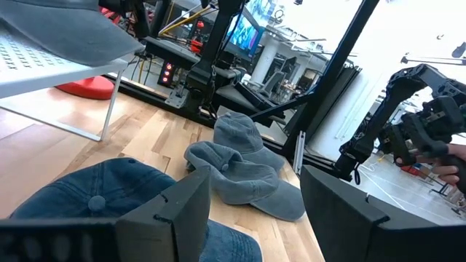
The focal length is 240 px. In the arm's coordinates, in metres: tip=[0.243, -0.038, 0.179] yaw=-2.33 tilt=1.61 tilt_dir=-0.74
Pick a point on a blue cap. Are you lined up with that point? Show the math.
Blue cap: pixel (87, 196)
Spot straight below the gripper: below the picture
Offset right in the picture ≈ -0.122 m
Offset up in the picture ≈ 0.131 m
Picture right, in the arm's axes = (cos(yaw), sin(yaw)) = (cos(-2.33), sin(-2.33)) = (-0.688, -0.725)
Picture up, in the arm's axes = (-sin(yaw), cos(yaw)) = (0.725, -0.688)
Move = offset right · picture right + offset up · picture up = -0.122 · (-0.688, -0.725) + 0.131 · (0.725, -0.688) = (0.179, -0.002) m
New position = tip + move = (0.243, -0.038) + (0.179, -0.002) = (0.422, -0.040) m
Length of the move = √(0.179² + (-0.002)²) = 0.179 m
Lined up (within 0.02 m)? 0.179 ≥ 0.02, so no
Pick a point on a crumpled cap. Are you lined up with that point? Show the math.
Crumpled cap: pixel (244, 167)
Spot straight below the gripper: below the picture
Offset right in the picture ≈ 0.079 m
Offset up in the picture ≈ 0.374 m
Picture right, in the arm's axes = (cos(yaw), sin(yaw)) = (cos(-2.33), sin(-2.33)) = (-0.688, -0.725)
Picture up, in the arm's axes = (-sin(yaw), cos(yaw)) = (0.725, -0.688)
Move = offset right · picture right + offset up · picture up = 0.079 · (-0.688, -0.725) + 0.374 · (0.725, -0.688) = (0.217, -0.315) m
New position = tip + move = (0.243, -0.038) + (0.217, -0.315) = (0.460, -0.353) m
Length of the move = √(0.217² + (-0.315)²) = 0.383 m
Lined up (within 0.02 m)? 0.383 ≥ 0.02, so no
